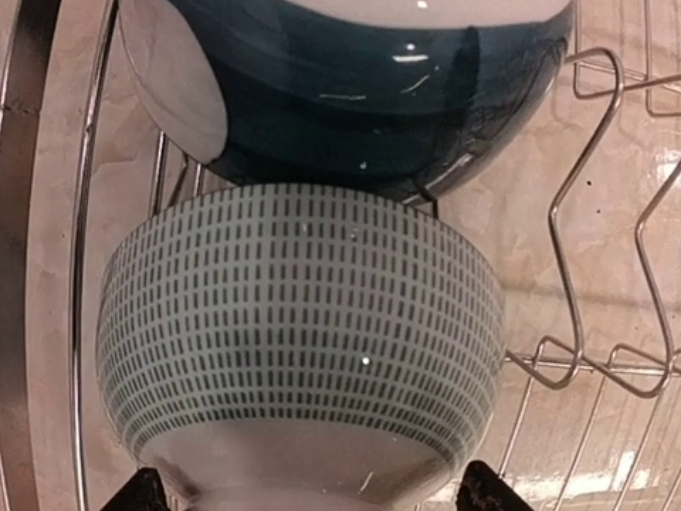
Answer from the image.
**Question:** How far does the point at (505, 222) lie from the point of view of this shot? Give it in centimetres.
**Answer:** About 19.1 cm

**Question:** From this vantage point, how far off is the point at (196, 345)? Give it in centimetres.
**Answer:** About 8.6 cm

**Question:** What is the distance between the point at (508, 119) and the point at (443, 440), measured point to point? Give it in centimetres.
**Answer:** About 6.4 cm

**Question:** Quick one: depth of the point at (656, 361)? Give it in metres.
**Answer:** About 0.194 m

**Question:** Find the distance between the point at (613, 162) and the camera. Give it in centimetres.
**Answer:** About 18.5 cm

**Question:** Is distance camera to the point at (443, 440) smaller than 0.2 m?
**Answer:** Yes

